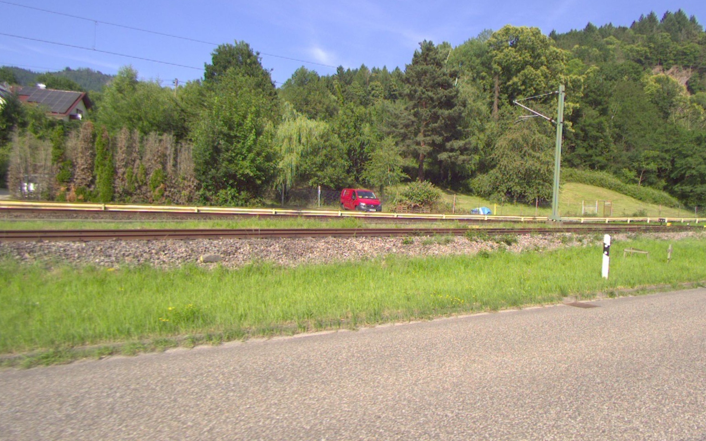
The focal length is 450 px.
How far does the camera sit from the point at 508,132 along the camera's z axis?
53.3 m

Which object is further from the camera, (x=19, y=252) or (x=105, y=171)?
(x=105, y=171)

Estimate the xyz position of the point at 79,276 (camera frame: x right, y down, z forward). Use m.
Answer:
(-4.62, 0.90, 7.81)

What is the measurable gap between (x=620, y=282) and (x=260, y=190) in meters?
23.2

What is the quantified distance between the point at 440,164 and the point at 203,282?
55.4 metres

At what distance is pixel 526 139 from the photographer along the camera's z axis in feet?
177

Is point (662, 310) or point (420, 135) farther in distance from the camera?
point (420, 135)

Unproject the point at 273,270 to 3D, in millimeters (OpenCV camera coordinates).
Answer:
(-1679, 1017, 9648)

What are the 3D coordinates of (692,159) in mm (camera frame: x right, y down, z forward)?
(53488, -9262, 67646)

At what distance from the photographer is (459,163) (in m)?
56.7

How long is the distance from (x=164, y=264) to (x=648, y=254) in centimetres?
1485

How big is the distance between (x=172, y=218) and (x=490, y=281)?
10.5m

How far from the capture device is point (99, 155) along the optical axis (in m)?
23.8

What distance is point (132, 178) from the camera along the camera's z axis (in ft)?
80.6

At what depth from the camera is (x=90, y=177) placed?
24099 millimetres

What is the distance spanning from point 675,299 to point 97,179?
81.8 feet

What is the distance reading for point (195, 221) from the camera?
14793mm

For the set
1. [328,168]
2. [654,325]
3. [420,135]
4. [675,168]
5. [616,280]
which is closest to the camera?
[654,325]

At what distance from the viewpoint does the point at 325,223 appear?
15.8m

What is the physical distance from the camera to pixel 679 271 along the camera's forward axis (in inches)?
453

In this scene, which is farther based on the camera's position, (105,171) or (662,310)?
(105,171)

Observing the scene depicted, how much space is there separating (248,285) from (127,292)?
76.6 inches

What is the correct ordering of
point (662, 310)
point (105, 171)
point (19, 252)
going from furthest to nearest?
1. point (105, 171)
2. point (19, 252)
3. point (662, 310)
